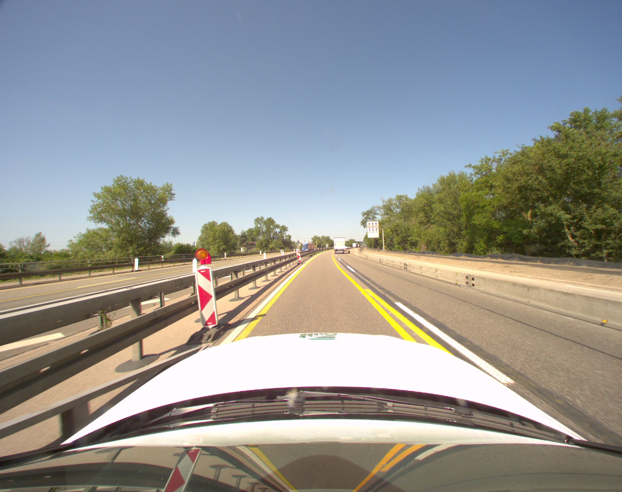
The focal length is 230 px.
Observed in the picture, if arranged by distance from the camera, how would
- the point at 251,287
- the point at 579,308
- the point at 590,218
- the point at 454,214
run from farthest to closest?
the point at 454,214
the point at 590,218
the point at 251,287
the point at 579,308

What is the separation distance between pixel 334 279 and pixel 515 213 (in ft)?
85.6

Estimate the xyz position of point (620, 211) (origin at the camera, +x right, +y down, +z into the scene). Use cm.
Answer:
(1642, -176, 1253)

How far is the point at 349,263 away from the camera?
20.7 metres

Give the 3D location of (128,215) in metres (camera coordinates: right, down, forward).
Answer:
(-23.90, -3.63, 29.74)

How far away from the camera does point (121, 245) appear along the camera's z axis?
101 feet

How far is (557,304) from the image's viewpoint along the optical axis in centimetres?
508

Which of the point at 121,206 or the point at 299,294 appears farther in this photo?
the point at 121,206

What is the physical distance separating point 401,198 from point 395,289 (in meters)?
58.0

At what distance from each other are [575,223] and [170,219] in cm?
4569

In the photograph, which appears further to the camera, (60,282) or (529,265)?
(60,282)

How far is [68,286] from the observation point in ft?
43.0

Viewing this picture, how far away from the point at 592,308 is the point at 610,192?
525 inches

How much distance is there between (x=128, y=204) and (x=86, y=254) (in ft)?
25.2

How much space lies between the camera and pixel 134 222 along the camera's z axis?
33.5 m

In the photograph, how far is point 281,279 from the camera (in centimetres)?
1097

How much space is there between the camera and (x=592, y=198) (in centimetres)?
1351

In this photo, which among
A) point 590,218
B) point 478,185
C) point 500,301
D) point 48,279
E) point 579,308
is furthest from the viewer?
point 478,185

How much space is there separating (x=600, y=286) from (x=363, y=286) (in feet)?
25.5

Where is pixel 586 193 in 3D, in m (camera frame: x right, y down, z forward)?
(15.47, -2.90, 13.28)

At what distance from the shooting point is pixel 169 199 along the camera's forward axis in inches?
1352

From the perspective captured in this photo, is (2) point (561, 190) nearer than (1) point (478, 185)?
Yes

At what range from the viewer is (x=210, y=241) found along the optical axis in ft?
177
